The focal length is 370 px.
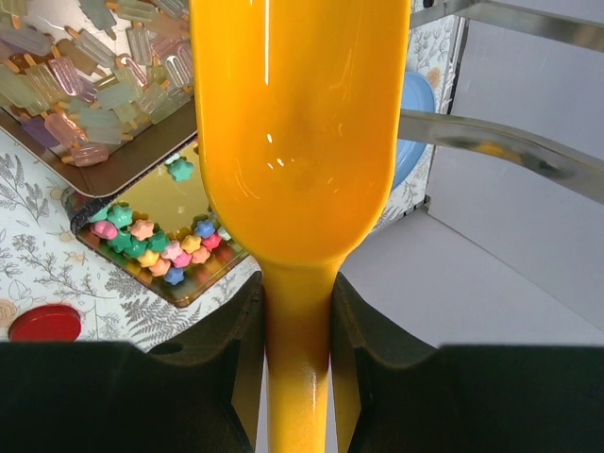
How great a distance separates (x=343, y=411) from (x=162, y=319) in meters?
0.459

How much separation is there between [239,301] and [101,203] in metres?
0.246

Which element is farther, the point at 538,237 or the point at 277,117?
the point at 538,237

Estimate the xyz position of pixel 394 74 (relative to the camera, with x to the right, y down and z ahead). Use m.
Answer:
(0.027, -0.046, 0.108)

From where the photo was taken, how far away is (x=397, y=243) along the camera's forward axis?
72.9 cm

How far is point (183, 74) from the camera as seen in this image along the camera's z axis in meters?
0.328

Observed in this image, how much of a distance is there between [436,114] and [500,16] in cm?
23.0

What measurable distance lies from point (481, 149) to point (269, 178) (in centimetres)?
18.2

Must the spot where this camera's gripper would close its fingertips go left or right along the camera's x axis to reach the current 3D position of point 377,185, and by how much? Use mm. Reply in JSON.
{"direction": "right", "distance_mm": 25}

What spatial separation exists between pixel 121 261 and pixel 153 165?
0.380 ft

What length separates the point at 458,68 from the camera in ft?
1.931

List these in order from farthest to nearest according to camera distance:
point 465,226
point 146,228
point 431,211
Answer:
point 431,211 → point 465,226 → point 146,228

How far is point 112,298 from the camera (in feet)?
1.400

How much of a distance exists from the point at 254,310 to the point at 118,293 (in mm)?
386

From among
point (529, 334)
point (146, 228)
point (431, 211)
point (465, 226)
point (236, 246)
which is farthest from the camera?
point (431, 211)

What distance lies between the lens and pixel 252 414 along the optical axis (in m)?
0.091

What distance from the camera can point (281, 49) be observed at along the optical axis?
0.112 meters

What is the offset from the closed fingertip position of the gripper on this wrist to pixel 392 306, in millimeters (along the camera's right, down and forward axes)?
(155, 110, 483)

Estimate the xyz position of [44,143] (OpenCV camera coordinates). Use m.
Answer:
(-0.196, -0.066, 0.279)

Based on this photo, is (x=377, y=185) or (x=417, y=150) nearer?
(x=377, y=185)

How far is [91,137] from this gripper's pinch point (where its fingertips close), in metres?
0.251

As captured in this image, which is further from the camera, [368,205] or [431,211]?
[431,211]

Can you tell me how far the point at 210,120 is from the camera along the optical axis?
0.355 feet

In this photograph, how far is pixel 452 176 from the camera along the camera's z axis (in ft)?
2.263

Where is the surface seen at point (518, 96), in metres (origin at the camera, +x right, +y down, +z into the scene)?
(0.318, -0.197, 0.540)

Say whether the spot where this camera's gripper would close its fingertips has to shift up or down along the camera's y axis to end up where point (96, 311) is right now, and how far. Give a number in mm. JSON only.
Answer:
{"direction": "down", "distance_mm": 74}

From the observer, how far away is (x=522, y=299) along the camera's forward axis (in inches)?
24.58
